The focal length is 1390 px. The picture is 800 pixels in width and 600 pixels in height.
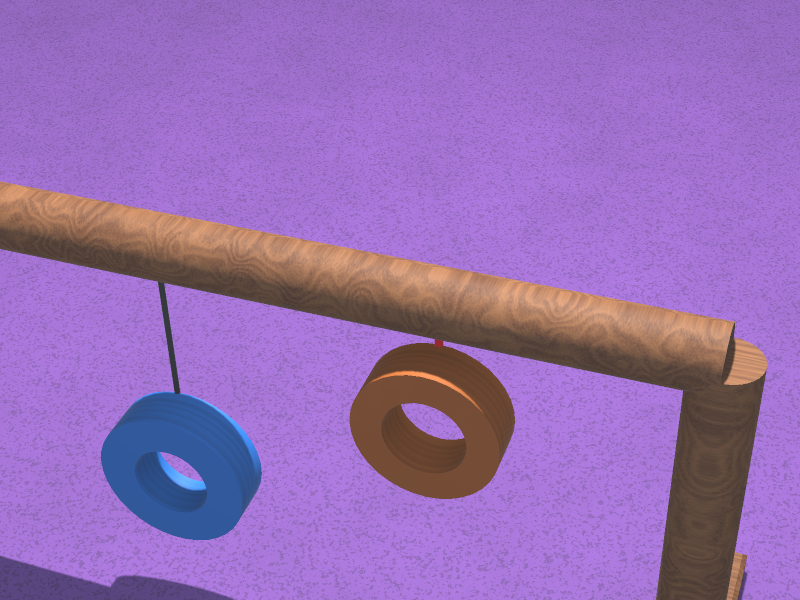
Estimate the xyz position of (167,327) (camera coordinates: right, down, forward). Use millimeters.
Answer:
(-89, 11, 532)

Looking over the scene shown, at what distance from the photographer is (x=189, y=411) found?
0.544 m

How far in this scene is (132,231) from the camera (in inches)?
19.73

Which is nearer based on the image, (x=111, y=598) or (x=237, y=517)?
(x=237, y=517)

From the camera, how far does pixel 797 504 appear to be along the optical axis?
64.3 centimetres

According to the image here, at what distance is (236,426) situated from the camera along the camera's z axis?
1.806 feet

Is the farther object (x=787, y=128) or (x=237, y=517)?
(x=787, y=128)

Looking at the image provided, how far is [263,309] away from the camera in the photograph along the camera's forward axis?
2.539ft

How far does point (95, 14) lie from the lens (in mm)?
1093

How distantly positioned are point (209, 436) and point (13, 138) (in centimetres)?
46.7

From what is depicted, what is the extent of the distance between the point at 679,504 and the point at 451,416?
8.4 centimetres

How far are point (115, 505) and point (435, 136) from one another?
0.377m

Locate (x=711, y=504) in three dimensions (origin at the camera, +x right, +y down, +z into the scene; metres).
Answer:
(0.106, 0.069, 0.472)

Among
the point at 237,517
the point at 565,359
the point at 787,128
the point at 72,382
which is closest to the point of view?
the point at 565,359

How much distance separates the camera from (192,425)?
0.540 meters

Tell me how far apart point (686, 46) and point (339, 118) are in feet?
0.893

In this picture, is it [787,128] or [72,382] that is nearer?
[72,382]

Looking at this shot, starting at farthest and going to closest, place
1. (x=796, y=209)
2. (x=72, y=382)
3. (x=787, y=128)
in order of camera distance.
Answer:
1. (x=787, y=128)
2. (x=796, y=209)
3. (x=72, y=382)

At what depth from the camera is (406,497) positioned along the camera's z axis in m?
0.652

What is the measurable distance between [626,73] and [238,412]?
438 mm

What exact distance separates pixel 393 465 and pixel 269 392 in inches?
8.67

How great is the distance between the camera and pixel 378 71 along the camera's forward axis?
100.4 centimetres

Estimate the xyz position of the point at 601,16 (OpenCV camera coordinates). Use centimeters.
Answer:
(15.5, -21.9, 107.2)
